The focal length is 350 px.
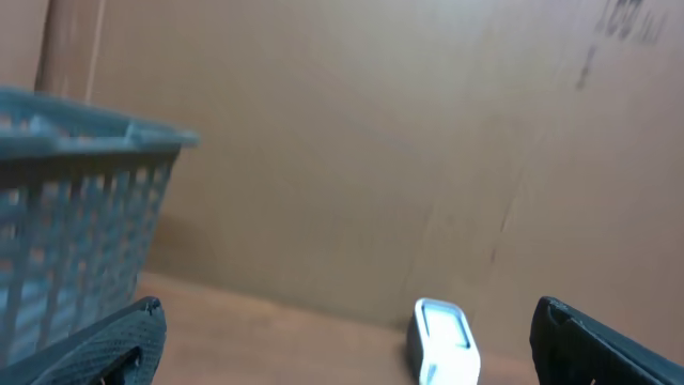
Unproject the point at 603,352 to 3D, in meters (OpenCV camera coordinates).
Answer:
(0.048, 0.029, 0.064)

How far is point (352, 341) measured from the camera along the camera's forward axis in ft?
1.900

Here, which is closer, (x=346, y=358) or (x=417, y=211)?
(x=346, y=358)

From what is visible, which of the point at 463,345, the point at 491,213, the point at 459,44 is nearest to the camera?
the point at 463,345

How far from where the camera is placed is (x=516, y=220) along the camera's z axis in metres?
0.639

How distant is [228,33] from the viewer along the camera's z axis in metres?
0.597

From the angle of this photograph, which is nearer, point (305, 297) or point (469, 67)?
point (469, 67)

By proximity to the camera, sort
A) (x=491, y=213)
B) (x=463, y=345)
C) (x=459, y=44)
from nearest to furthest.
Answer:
1. (x=463, y=345)
2. (x=459, y=44)
3. (x=491, y=213)

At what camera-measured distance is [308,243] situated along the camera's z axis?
2.113 ft

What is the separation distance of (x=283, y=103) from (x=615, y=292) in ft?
2.358

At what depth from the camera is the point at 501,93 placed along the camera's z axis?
607 millimetres

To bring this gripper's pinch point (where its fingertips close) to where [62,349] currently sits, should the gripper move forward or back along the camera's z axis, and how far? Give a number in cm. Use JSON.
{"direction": "back", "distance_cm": 2.9}

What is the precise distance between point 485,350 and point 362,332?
0.819ft

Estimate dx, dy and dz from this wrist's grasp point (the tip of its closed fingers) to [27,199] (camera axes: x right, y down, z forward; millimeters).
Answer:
(-194, -30, 116)

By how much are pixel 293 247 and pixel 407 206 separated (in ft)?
0.734

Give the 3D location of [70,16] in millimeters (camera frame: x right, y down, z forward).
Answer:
(-476, -307, 596)

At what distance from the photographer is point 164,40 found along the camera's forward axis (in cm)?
60.0

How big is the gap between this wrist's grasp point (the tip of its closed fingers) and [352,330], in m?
0.555

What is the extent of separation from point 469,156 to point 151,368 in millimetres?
610

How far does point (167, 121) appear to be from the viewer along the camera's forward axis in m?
0.619

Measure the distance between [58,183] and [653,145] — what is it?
850 millimetres

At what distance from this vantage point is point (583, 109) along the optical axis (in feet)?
2.004

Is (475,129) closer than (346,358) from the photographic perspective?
No

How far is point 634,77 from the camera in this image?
0.604 metres

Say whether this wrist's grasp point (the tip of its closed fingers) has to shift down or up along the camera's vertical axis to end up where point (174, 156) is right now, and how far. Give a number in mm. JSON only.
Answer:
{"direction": "up", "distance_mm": 75}

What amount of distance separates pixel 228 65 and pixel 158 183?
311 millimetres

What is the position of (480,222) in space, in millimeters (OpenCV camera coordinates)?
(251, 54, 639)
